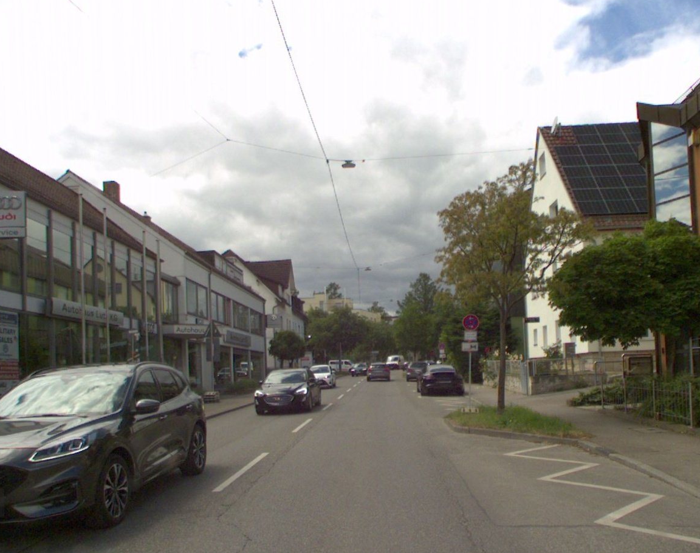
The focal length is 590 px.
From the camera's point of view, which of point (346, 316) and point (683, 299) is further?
point (346, 316)

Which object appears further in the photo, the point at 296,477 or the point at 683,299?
the point at 683,299

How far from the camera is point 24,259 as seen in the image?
1761 cm

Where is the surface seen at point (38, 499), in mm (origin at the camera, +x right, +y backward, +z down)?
(-2799, -5079, 1975)

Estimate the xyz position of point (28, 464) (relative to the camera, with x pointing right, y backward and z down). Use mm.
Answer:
(-2654, -4706, 1532)

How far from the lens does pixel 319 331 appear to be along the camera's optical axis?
3119 inches

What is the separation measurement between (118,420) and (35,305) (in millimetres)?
13934

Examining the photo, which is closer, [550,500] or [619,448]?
[550,500]

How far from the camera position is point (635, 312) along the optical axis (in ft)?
41.6

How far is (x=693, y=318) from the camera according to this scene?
1292 centimetres

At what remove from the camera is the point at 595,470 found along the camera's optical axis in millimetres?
7511

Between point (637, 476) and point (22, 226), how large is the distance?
1525 cm

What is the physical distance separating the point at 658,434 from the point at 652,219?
6.40 m

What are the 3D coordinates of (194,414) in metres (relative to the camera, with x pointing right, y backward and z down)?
(-2.25, -8.34, 1.98)

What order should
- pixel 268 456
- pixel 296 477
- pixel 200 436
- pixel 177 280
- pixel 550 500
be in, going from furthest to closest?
pixel 177 280 → pixel 268 456 → pixel 200 436 → pixel 296 477 → pixel 550 500

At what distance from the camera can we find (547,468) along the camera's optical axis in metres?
7.67

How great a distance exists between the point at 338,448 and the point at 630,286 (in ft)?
24.6

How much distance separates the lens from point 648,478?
274 inches

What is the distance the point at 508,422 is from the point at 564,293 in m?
3.74

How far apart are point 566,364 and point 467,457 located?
19397 mm

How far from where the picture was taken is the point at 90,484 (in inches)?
214

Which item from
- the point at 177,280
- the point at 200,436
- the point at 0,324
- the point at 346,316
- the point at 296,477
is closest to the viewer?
the point at 296,477

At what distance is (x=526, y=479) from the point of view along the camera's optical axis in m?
6.92
